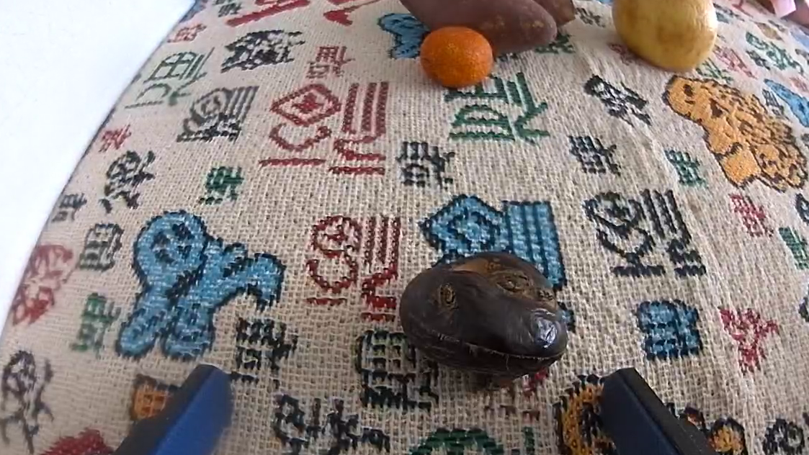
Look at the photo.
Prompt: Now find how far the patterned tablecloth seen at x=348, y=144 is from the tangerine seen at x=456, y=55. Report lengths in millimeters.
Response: 60 millimeters

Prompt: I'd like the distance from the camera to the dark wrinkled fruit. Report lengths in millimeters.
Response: 96 millimeters

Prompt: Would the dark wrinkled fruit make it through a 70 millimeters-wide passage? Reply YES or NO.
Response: YES

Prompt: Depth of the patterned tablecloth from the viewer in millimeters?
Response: 168 millimeters

